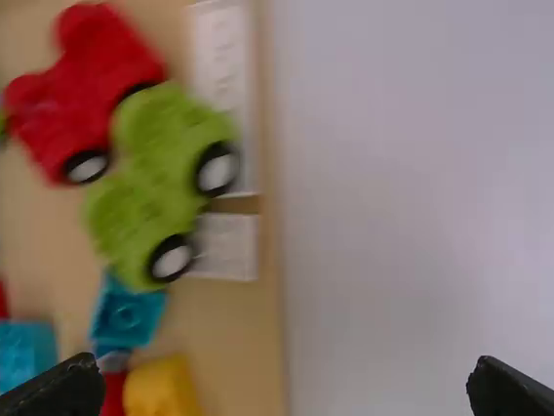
What distance is the yellow block at (168, 413) from the robot's fingertips?
Around 131 mm to the yellow block at (168, 413).
What's the horizontal offset of the teal block at (126, 311) from the tool tip in this view?
84 mm left, approximately.
How far forward, along the gripper's axis, is the teal block at (126, 311) from the tips of the jaws?
Roughly 95 mm.
